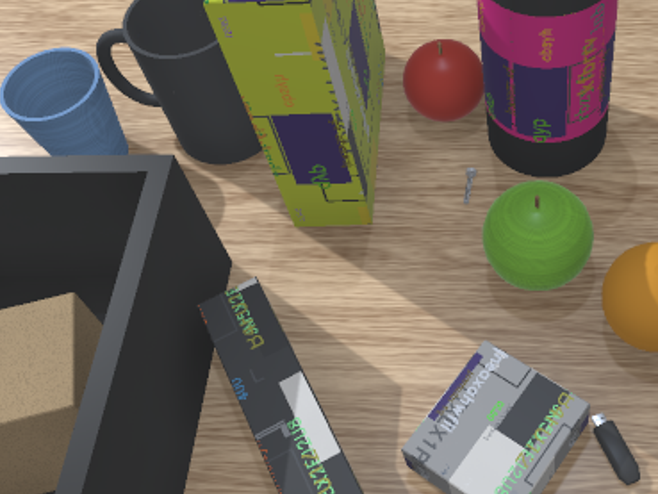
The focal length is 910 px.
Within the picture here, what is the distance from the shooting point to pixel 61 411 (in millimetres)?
501

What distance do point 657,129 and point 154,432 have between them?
15.66 inches

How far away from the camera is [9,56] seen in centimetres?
80.5

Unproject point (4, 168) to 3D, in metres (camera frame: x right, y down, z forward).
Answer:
(-0.185, -0.046, 0.568)

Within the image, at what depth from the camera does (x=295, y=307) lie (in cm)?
61.9

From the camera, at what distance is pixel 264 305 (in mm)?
566

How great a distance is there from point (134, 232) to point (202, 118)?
0.155 metres

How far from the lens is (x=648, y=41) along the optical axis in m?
0.686

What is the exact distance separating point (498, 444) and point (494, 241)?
0.124 m

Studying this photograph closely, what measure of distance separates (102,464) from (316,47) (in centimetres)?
23.7

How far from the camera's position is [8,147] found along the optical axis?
29.44 inches

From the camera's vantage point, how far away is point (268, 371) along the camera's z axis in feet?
1.778

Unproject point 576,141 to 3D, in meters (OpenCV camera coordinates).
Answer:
(0.168, -0.072, 0.605)

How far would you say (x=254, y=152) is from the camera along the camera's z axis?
0.695 m
